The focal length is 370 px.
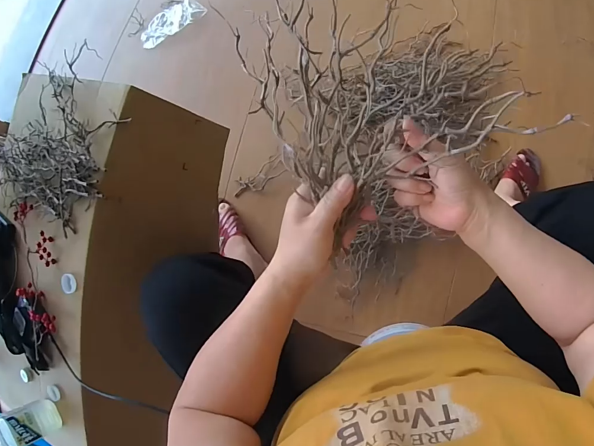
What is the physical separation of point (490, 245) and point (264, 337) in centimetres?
25.2

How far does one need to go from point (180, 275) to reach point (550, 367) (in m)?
0.487

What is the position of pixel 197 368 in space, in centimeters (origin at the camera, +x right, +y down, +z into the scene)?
(-11.5, 15.8, 37.0)

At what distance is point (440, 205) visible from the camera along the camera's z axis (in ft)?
1.144

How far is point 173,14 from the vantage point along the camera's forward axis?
3.220ft

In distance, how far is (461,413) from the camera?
0.247m

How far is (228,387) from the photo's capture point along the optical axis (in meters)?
0.353

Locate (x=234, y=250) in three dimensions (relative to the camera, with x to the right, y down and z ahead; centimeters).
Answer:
(-14.9, 6.5, 84.6)

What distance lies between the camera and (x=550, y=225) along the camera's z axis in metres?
0.403

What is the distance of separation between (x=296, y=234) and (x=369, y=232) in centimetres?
46.4

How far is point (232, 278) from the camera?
470 millimetres

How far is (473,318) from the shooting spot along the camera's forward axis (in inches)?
19.22

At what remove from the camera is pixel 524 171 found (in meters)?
0.734

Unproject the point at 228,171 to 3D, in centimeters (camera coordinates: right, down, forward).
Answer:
(-17.9, -12.8, 92.1)

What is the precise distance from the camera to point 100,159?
521 millimetres

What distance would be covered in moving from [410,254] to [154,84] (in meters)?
0.871

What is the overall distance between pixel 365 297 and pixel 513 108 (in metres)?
0.616
